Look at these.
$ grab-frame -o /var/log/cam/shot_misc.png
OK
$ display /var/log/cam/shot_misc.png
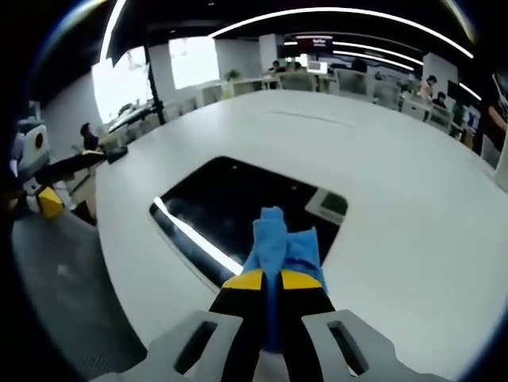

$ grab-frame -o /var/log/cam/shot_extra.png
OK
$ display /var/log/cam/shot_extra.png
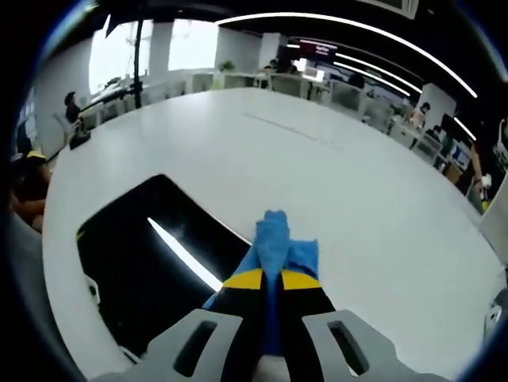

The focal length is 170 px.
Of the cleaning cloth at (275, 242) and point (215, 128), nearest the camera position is the cleaning cloth at (275, 242).
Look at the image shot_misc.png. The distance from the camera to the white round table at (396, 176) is 0.220 m.
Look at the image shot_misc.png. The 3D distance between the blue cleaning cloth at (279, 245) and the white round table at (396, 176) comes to 0.249 m.
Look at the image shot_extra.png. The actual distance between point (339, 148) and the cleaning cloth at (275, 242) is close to 0.342 m.
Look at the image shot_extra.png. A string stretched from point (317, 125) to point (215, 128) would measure 0.318 m.
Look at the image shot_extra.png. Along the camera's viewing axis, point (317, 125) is 0.484 m out.
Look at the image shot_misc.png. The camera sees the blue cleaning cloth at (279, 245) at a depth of 0.119 m.
